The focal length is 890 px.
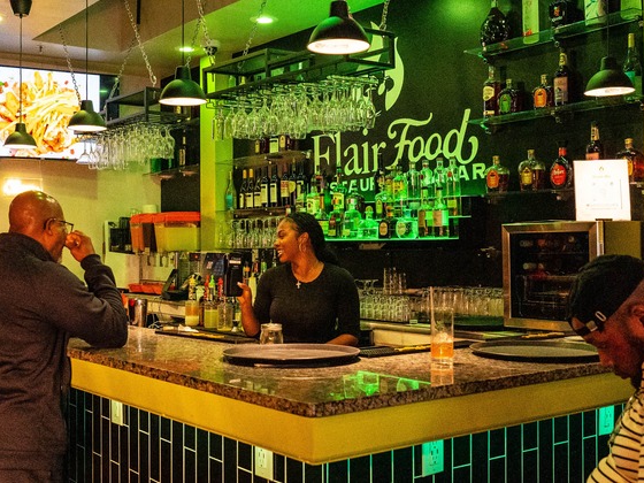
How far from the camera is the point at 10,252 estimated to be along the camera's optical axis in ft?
8.99

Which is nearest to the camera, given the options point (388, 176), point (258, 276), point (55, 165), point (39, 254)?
point (39, 254)

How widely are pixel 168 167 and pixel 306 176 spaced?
208cm

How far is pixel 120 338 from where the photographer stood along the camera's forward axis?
2891 mm

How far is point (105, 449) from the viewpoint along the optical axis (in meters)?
3.56

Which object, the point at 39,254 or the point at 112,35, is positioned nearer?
the point at 39,254

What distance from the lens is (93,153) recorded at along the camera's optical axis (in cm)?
729

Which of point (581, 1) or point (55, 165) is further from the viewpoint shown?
point (55, 165)

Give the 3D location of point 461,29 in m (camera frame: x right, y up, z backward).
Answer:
(0.89, 1.35, -5.71)

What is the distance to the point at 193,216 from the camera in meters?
7.70

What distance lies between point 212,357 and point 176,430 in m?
0.31

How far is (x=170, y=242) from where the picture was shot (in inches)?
304

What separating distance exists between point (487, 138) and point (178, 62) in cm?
362

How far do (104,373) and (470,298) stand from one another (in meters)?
2.52

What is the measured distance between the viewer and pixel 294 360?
9.53 ft

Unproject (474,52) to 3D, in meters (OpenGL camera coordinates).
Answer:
(0.91, 1.13, -5.34)

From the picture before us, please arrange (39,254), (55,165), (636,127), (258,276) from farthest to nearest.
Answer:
1. (55,165)
2. (258,276)
3. (636,127)
4. (39,254)

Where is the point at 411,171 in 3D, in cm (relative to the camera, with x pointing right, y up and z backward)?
(56, 44, -567)

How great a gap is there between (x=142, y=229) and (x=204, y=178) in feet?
2.51

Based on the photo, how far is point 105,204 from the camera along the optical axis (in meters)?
8.56

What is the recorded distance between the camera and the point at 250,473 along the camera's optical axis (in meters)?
2.74

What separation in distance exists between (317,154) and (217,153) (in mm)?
1208

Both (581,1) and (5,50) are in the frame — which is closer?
(581,1)
